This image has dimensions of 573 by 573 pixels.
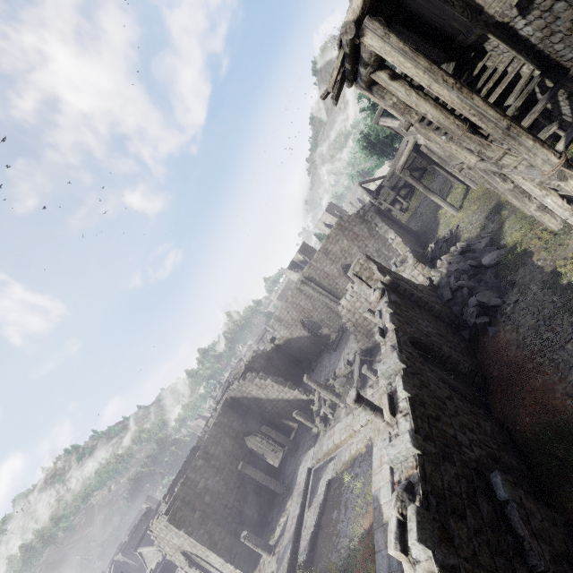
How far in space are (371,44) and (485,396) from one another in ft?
35.7

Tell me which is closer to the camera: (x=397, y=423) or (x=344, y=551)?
(x=397, y=423)

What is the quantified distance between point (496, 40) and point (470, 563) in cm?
1124

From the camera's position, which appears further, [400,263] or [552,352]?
[400,263]

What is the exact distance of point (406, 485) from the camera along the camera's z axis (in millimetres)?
5148

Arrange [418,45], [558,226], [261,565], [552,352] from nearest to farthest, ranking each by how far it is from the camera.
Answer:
[552,352] → [418,45] → [558,226] → [261,565]

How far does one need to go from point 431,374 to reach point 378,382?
400 inches

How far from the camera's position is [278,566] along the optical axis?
1544cm

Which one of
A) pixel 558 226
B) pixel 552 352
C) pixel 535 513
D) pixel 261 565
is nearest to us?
pixel 535 513

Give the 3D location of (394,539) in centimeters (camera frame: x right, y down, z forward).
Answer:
(177, 415, 470)

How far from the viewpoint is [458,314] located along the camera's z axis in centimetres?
1295

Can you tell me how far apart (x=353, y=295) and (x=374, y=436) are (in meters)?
8.61

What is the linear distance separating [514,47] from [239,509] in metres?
27.6

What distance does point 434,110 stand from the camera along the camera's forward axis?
802 centimetres

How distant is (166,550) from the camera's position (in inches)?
815

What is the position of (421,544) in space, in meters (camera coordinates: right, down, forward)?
(2.02, 3.88, 4.30)

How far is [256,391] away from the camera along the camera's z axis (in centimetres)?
2583

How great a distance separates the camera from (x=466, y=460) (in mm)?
6129

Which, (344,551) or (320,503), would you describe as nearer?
(344,551)

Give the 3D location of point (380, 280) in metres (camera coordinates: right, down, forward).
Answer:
(4.05, -0.25, 12.30)

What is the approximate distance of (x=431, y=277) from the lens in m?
16.8

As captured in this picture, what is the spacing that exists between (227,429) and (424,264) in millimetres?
20664

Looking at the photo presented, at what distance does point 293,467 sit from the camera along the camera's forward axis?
72.4ft
